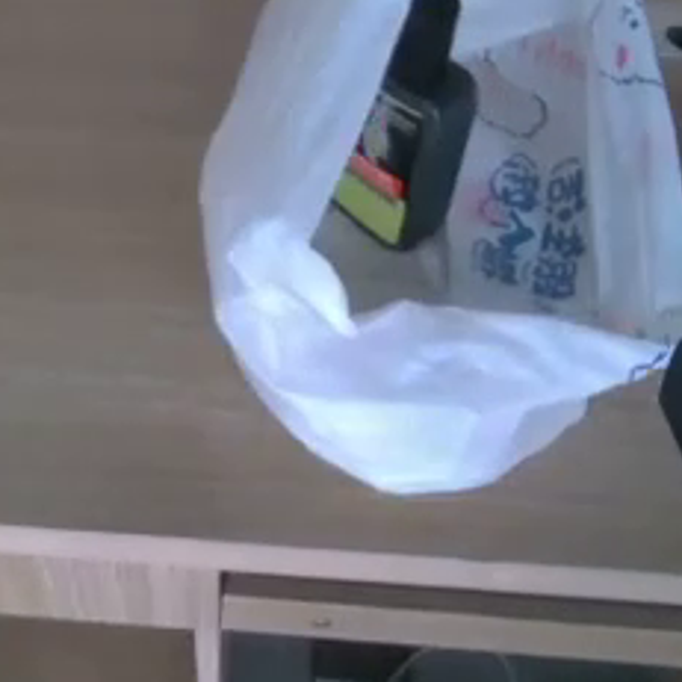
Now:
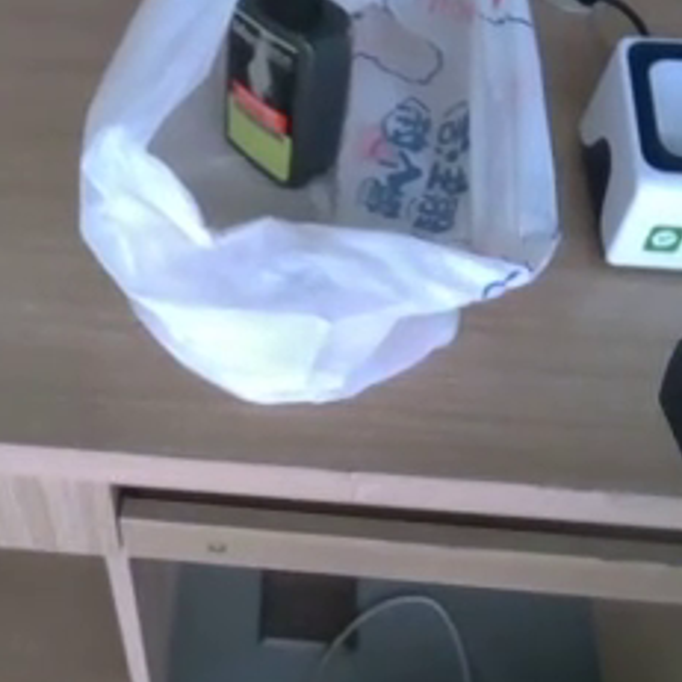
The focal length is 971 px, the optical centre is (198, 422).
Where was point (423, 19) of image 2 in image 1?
[527, 70]
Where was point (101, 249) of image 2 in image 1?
[240, 339]
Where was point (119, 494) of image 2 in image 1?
[227, 577]
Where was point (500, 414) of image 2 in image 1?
[638, 498]
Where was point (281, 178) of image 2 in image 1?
[391, 242]
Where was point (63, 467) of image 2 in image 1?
[176, 555]
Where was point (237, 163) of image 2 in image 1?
[345, 227]
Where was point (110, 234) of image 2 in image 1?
[252, 324]
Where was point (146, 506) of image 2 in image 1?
[250, 585]
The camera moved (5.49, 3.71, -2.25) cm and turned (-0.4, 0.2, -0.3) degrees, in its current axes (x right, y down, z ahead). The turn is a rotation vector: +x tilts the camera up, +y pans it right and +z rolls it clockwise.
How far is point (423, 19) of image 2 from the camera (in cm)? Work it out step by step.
In image 1: (527, 70)
Lens distortion: small
Corrected for the turn = (527, 70) rotated by (0.4, -0.2, 0.3) degrees = (526, 64)
Parallax in x = 526 - 423 = 103 px
Pixels from centre = 526 - 198 = 328 px
Depth = (focal length * move right - pixels from centre * move ahead) / parallax = (971 * 5.49 - 328 * (-2.25)) / 103 = (5330.79 - (-738)) / 103 = 6068.79 / 103 = 58.9 cm
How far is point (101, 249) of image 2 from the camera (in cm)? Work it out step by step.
In image 1: (240, 339)
Lens distortion: small
Corrected for the turn = (240, 339) rotated by (0.4, -0.2, 0.3) degrees = (237, 332)
Parallax in x = 237 - 101 = 136 px
Pixels from centre = 237 - 198 = 39 px
Depth = (focal length * move right - pixels from centre * move ahead) / parallax = (971 * 5.49 - 39 * (-2.25)) / 136 = (5330.79 - (-87.75)) / 136 = 5418.54 / 136 = 39.8 cm
